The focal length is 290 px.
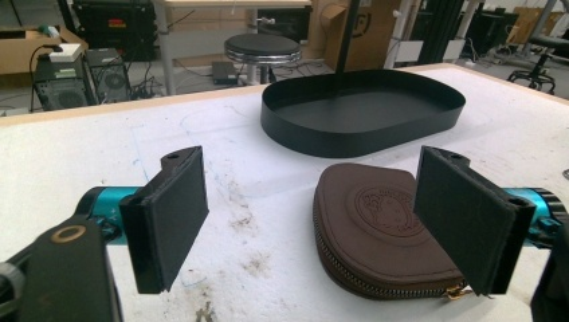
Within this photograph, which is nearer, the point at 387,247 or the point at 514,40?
the point at 387,247

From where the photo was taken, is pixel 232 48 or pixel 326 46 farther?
pixel 326 46

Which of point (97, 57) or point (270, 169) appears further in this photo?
point (97, 57)

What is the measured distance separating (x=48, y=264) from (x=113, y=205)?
0.027 m

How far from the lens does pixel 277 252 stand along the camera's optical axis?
0.645 ft

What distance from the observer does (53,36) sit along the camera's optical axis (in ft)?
6.159

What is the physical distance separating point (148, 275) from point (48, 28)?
2602 mm

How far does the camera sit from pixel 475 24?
3163 millimetres

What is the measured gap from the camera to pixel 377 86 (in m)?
0.473

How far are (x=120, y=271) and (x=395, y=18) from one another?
8.248 ft

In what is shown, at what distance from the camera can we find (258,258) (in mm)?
192

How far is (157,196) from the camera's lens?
70mm

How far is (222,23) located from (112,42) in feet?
2.899

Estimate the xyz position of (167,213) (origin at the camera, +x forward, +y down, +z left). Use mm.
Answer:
(74, 14, 30)

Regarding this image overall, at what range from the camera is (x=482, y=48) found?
3.308 m

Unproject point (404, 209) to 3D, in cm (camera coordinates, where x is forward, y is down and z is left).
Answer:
(20.1, 3.4, -8.3)

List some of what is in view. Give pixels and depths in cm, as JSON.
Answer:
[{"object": "brown zipped pouch", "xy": [376, 228], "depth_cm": 18.4}, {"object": "black oval tray", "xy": [363, 124], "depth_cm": 36.9}, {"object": "white table", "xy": [82, 153], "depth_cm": 27.1}]

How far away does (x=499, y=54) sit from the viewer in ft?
11.000
